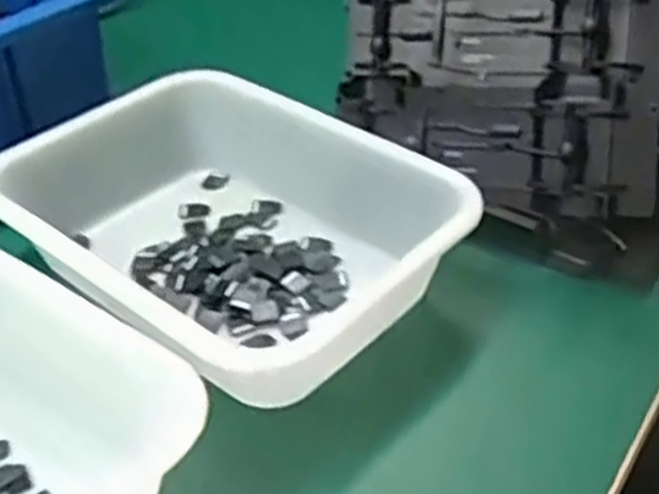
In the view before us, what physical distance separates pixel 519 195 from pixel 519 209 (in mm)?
10

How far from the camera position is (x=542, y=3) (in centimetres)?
50.7

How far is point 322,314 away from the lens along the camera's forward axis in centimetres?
48.5

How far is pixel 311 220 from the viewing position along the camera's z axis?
562 millimetres

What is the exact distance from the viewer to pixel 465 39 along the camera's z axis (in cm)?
52.9

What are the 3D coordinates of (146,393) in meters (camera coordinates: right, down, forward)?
(-0.082, 0.065, 0.398)

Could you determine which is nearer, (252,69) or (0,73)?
(0,73)

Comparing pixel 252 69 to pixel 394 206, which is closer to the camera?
pixel 394 206

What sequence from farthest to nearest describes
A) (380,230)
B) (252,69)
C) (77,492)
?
(252,69) → (380,230) → (77,492)

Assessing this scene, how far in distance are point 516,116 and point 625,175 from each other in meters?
0.068

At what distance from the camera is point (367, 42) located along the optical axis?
542 millimetres

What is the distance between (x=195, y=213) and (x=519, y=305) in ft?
0.700

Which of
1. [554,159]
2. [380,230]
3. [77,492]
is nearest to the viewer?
[77,492]

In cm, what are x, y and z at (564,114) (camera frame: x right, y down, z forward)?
(12.5, -7.1, 46.8)

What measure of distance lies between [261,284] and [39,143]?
0.155 meters

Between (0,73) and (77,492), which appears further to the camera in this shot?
(0,73)

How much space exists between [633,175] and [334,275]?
0.176 metres

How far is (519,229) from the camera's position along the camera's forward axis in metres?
0.527

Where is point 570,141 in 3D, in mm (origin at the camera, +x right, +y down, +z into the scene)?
(130, -57, 473)

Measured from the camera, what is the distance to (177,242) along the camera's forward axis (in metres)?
0.541

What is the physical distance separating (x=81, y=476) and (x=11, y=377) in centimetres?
6.9

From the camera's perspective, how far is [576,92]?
0.488 m

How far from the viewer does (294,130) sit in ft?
1.786
